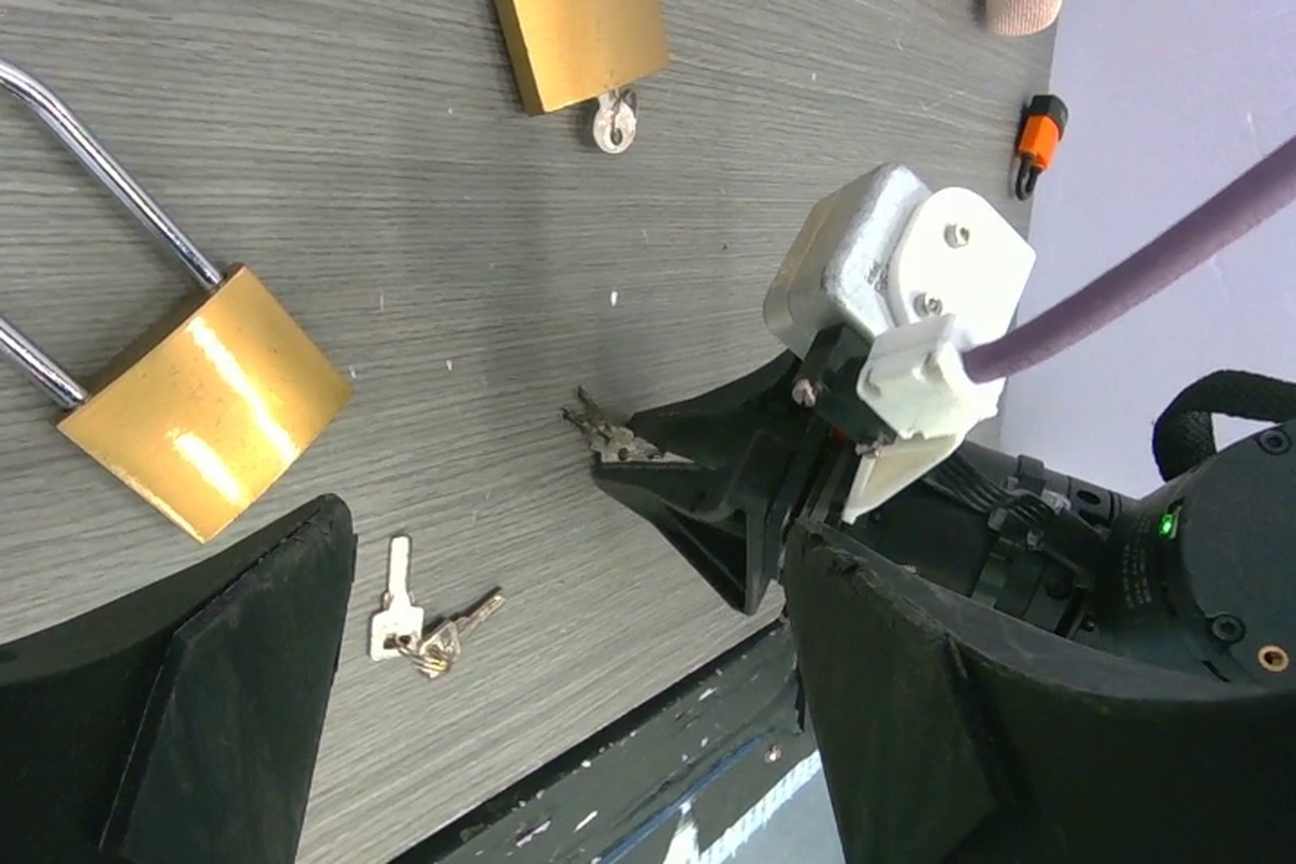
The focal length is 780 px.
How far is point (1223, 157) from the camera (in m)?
0.59
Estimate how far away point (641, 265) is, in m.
0.31
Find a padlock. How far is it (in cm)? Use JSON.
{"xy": [222, 395], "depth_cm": 18.8}
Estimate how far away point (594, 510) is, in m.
0.32
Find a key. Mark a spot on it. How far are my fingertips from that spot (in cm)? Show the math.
Where the fingertips would meet: pixel (573, 530), depth ≈ 14.9 cm
Key: pixel (402, 616), depth ≈ 25.6 cm
Forward = object depth − fingertip depth = 25.6 − 14.9 = 10.7 cm
Right of the fingertips ≈ -5.9 cm
Down from the fingertips ≈ 4.2 cm
Distance = √(forward² + right² + down²) = √(10.7² + (-5.9)² + 4.2²) = 12.9 cm
